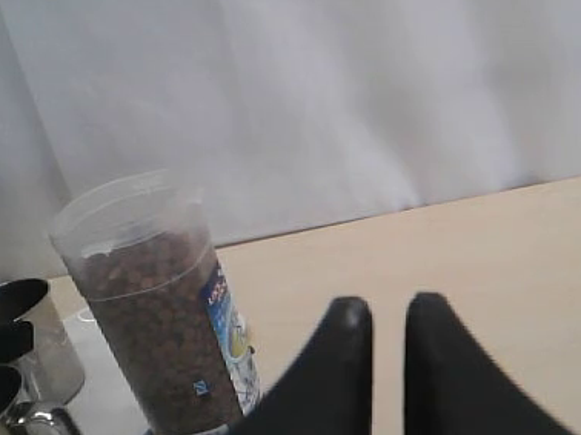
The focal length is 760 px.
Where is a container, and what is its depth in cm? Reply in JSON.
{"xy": [134, 245], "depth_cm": 40.0}
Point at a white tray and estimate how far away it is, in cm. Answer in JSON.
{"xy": [106, 411], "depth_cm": 54.0}
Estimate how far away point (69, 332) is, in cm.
66.8
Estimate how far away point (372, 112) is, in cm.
69.6
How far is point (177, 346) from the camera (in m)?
0.422
